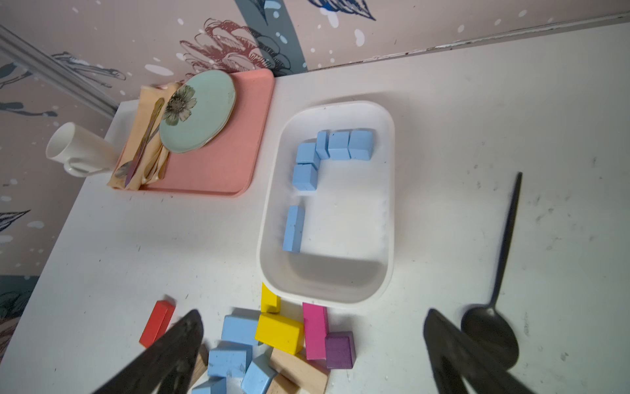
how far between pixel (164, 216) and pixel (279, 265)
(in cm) around 28.9 cm
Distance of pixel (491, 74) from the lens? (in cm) around 32.5 cm
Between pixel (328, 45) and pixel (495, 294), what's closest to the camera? pixel (495, 294)
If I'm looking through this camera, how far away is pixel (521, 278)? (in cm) around 24.3 cm
